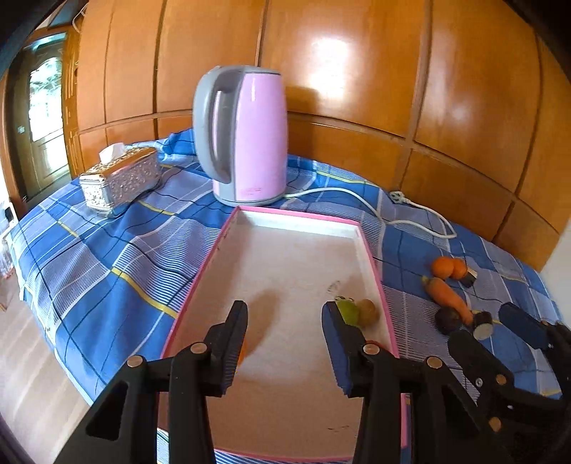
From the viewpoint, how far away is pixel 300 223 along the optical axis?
1.048ft

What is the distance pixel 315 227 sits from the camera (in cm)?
31.9

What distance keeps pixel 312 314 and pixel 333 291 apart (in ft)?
0.139

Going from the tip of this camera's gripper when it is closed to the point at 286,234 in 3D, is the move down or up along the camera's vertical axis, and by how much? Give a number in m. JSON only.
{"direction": "up", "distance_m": 0.055}

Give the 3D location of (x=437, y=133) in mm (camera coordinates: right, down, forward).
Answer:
(357, -265, 362)

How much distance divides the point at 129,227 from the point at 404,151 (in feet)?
1.922

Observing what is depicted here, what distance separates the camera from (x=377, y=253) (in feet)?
1.026

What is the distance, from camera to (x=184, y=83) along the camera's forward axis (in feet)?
1.506

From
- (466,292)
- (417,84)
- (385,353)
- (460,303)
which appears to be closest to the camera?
(385,353)

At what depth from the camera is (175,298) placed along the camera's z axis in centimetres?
20.6

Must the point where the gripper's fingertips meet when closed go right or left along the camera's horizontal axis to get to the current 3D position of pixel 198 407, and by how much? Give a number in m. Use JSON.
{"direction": "left", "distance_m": 0.024}

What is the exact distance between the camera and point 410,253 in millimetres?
322

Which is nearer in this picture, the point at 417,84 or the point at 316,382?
the point at 316,382

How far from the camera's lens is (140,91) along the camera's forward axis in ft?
1.602

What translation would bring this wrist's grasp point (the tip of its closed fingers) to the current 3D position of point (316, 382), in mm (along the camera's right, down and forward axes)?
(28, 77, 27)

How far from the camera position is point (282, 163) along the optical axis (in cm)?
36.3

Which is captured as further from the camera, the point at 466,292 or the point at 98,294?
the point at 466,292

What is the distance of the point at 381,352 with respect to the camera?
0.072 meters

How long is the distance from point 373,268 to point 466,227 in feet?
1.533

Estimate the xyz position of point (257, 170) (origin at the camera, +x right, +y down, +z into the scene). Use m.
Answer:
(-0.041, -0.126, 0.336)

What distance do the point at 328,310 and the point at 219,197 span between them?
32.0cm

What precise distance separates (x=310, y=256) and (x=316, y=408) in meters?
0.187

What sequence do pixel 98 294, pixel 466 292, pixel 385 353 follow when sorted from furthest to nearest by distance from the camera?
1. pixel 466 292
2. pixel 98 294
3. pixel 385 353

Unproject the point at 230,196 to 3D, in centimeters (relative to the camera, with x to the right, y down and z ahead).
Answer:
(-9.0, -8.8, 35.8)

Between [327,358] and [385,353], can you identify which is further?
[327,358]

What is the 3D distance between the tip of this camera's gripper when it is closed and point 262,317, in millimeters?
85

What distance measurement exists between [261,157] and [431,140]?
15.72 inches
